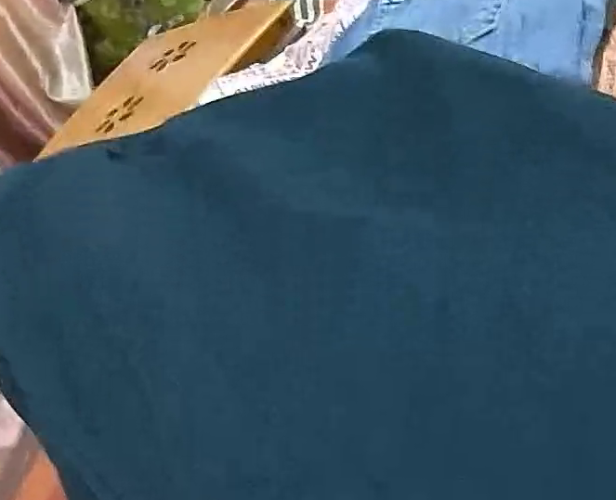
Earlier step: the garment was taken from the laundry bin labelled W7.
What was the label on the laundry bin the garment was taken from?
The laundry bin was labelled W7.
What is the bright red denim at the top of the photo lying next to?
The denim at the top is light blue, not red, and it lies next to a white lacy or patterned fabric.
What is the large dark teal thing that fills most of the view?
It is a piece of dark teal fabric, possibly a garment.
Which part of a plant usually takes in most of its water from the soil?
The roots
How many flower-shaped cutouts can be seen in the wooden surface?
Two flower-shaped cutouts can be seen.
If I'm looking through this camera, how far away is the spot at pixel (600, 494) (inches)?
4.2
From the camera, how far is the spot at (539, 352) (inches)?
5.5
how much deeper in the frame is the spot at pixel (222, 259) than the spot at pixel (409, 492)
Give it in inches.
3.4
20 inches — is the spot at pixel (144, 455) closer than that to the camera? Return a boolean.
true
